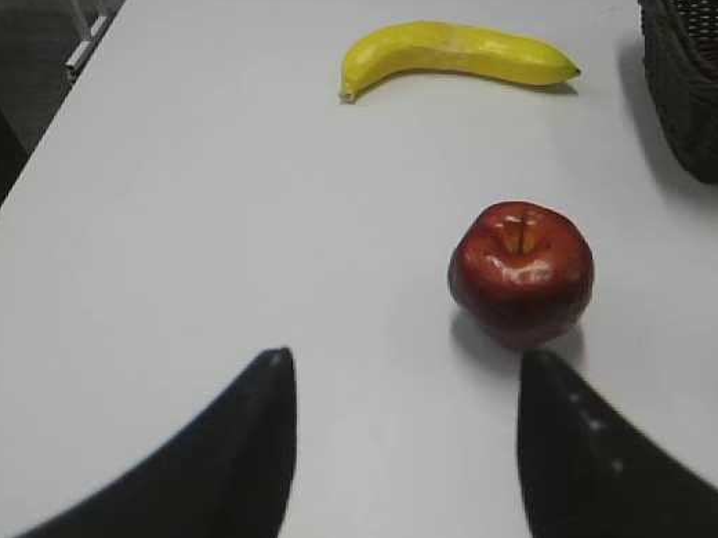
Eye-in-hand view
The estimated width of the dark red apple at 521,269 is 70 mm.
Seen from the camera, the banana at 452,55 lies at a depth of 506 mm.
